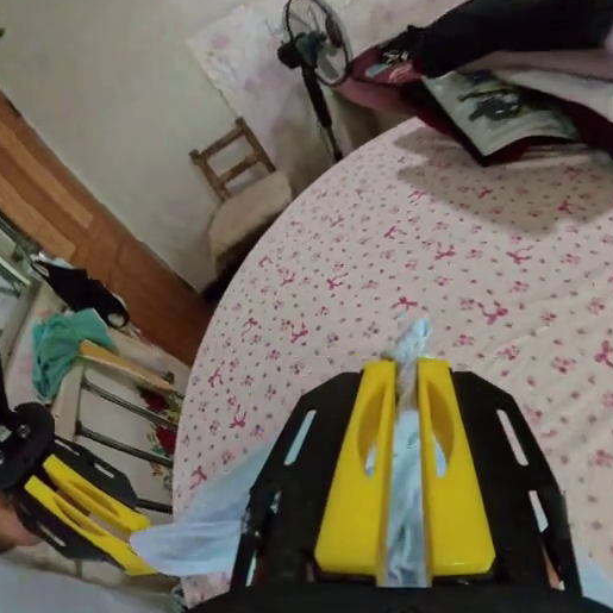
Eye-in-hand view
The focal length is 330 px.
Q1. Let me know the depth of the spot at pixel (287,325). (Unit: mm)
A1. 408 mm.

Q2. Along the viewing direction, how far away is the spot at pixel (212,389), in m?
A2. 0.416 m.

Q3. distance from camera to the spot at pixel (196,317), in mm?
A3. 1754 mm.

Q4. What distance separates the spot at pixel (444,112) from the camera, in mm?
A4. 422 mm.

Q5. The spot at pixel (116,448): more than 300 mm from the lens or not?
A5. Yes.

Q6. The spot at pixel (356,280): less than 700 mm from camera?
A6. Yes.

